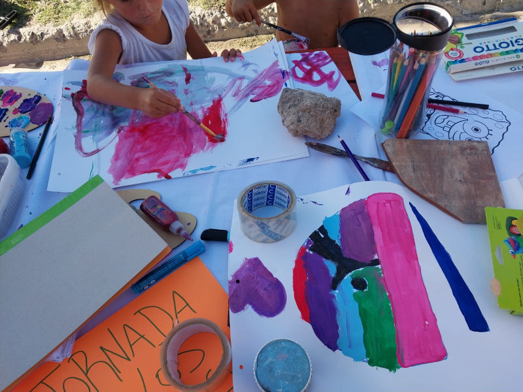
What size is the blue pen along its longest edge? Tell me briefly.
Approximately 13.0 centimeters.
How far from the camera would you say the blue pen is? Answer in a sentence.
The camera is 80.5 centimeters from the blue pen.
